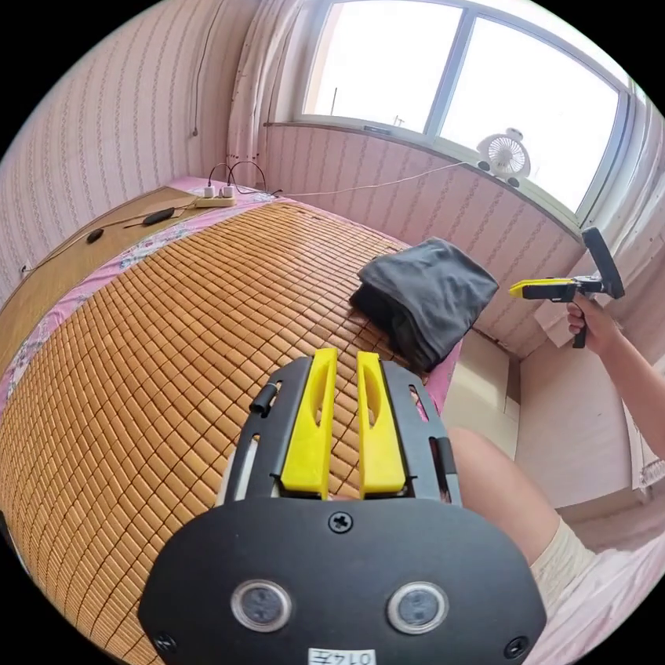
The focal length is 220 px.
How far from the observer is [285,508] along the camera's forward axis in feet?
0.15

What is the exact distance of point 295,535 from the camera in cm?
4.0

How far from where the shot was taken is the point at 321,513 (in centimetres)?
4.5

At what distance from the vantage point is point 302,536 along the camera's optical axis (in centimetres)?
3.9

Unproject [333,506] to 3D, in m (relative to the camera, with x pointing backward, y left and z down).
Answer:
(-0.047, 0.000, 0.045)

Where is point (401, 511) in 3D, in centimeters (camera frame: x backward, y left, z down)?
(-4.4, -1.8, 4.7)

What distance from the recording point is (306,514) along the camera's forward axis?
4.5 centimetres

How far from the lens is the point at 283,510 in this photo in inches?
1.80

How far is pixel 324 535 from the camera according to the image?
0.130ft

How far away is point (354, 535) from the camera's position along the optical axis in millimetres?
39

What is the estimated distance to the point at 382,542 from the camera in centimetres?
3.7
